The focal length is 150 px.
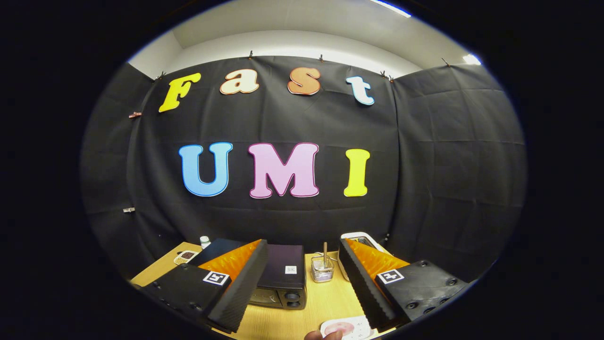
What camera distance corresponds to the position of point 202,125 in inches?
26.25

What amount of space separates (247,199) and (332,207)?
0.467 metres

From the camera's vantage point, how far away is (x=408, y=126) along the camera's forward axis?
881 mm

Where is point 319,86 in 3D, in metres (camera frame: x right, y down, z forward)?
(0.082, -0.635, 0.798)

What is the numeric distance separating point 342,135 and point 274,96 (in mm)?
459

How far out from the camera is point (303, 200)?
0.808 m

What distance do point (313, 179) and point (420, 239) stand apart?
899mm

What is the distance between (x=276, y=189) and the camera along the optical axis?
77.6 cm

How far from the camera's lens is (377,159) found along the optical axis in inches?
35.19

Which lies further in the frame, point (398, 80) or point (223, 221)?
point (398, 80)

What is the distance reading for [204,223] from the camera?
702 mm

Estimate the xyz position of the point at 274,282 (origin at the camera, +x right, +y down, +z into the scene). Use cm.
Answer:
(-7.3, 28.5, 27.4)

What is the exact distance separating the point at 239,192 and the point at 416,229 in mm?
1151

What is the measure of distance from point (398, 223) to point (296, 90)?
1.209 m

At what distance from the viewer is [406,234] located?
85.6 cm

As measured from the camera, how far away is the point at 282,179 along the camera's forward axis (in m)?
0.779

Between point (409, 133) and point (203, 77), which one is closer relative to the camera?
point (203, 77)

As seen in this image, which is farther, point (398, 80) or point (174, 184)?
point (398, 80)

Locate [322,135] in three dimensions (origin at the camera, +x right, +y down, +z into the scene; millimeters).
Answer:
(91, -252, 811)

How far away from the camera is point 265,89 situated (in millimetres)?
723

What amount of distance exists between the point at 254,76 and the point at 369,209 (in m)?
1.192
